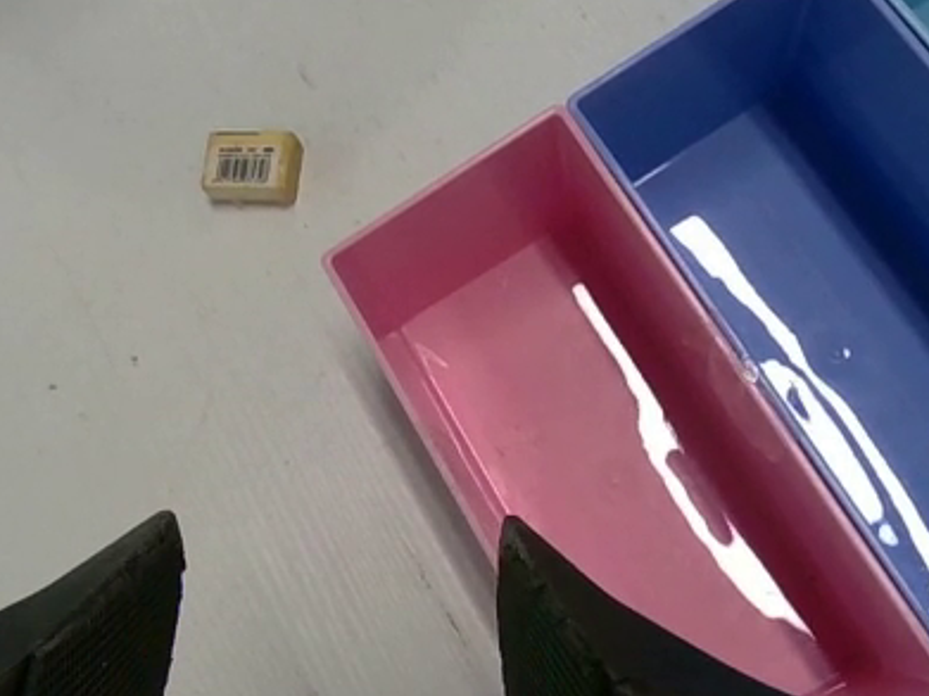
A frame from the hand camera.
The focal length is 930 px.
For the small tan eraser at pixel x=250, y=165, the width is 1.3 inches.
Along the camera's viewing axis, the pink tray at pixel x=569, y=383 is 11.4 inches out.
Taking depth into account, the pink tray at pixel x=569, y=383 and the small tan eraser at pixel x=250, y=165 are 5.3 inches apart.
